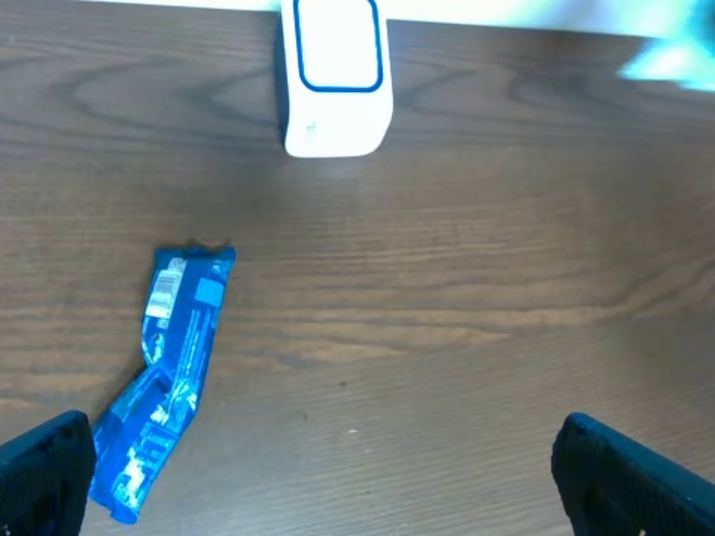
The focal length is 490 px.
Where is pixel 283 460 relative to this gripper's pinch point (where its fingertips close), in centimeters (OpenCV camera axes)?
(-4.6, 10.5, 25.1)

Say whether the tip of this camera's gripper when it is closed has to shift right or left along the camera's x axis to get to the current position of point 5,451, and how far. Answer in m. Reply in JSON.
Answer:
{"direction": "left", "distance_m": 0.046}

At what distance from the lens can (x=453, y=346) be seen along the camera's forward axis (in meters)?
0.417

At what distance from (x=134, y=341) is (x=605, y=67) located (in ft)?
1.969

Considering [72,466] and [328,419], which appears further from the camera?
[328,419]

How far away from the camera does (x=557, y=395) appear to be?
43.3 centimetres

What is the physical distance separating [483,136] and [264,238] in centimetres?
25.7

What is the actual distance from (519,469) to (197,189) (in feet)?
1.139

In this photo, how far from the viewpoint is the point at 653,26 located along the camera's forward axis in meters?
0.626

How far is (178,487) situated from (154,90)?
0.322 meters

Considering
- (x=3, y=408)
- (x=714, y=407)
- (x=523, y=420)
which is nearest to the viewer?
(x=3, y=408)

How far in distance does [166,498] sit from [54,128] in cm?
29.6

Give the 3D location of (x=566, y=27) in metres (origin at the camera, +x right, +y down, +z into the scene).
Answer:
(0.248, -0.287, 0.593)

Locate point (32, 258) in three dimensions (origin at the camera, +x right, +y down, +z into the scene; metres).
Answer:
(-0.238, -0.007, 0.335)

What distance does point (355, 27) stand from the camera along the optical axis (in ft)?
1.285

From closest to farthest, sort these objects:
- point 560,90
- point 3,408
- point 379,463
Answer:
point 3,408 < point 379,463 < point 560,90

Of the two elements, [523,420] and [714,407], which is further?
[714,407]

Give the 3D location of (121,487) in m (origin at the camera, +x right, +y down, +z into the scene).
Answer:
(-0.146, 0.136, 0.286)

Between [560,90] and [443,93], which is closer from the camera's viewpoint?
[443,93]

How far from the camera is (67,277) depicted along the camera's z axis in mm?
339

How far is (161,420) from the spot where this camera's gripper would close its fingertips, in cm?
24.7

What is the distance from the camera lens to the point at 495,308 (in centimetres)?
44.1

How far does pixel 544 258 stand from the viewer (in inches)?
18.77

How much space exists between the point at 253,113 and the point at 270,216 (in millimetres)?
101

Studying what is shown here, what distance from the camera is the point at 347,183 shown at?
43.7 centimetres

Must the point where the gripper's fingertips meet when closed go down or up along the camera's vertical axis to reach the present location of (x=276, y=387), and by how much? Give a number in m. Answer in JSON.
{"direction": "down", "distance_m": 0.056}

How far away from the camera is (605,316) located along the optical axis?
0.476 metres
